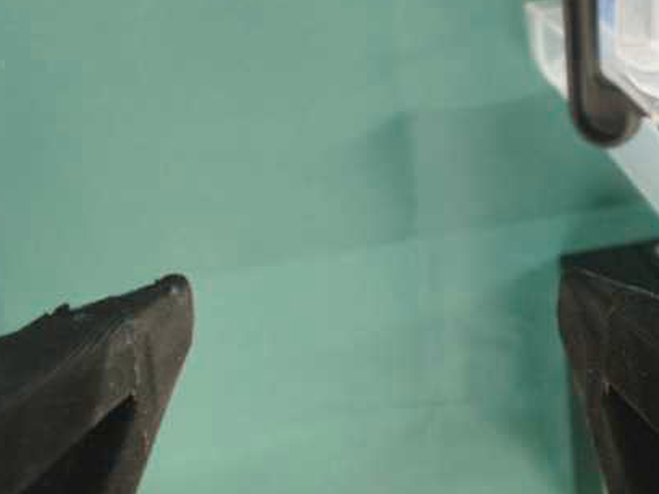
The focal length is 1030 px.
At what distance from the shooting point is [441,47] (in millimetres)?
379

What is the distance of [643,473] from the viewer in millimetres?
133

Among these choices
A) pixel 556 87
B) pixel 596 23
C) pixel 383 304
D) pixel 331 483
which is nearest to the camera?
pixel 596 23

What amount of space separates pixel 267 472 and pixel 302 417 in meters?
0.033

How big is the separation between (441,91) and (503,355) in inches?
4.81

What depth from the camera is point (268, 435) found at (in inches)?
17.55

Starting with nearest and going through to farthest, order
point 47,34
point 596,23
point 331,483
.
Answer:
point 596,23 → point 47,34 → point 331,483

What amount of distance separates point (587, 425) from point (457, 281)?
0.928ft

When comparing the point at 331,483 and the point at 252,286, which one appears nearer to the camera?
the point at 252,286

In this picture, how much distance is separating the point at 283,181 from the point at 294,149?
0.045 feet

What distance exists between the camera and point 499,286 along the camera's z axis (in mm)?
424

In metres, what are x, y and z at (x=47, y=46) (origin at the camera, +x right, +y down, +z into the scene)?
(-0.099, -0.071, 0.365)

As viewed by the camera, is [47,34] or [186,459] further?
[186,459]

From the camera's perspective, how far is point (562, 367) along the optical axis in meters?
0.148

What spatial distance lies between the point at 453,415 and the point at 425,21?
17.5cm

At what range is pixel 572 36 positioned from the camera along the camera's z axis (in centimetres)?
28.3

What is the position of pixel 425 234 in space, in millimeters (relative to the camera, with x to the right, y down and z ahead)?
(38, -5, 411)

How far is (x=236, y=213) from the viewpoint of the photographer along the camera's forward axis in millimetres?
399

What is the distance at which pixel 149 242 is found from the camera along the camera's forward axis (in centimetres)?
40.1

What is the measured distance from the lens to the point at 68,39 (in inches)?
14.37

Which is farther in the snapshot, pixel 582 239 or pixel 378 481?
pixel 378 481

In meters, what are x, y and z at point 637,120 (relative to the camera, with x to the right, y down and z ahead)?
(0.084, -0.034, 0.278)
